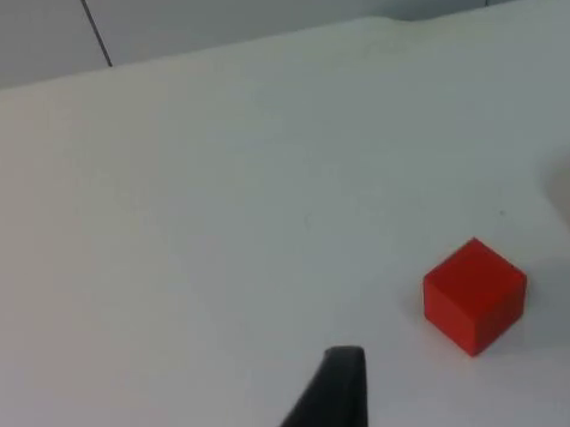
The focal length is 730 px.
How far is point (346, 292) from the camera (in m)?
0.530
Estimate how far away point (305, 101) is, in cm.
68.6
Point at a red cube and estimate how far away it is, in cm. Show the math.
Pixel: (475, 296)
Edges: (442, 331), (504, 258)
Span in the image = √((504 - 442)² + (331 - 258)²) = 96 px
Real span ≈ 6.4 cm
Distance = focal length × real span / span in the image = 730 × 6.4 / 96 = 48.7 cm
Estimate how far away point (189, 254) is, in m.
0.564
